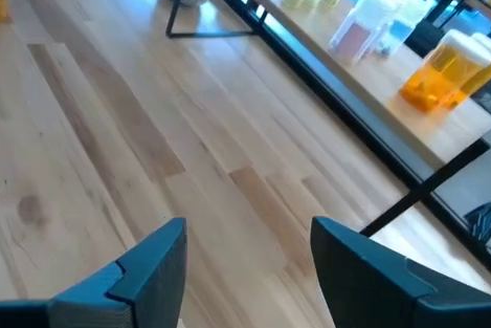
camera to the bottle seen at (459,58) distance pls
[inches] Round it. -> I'd say 12 inches.
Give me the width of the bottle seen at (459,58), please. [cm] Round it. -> About 4 centimeters.
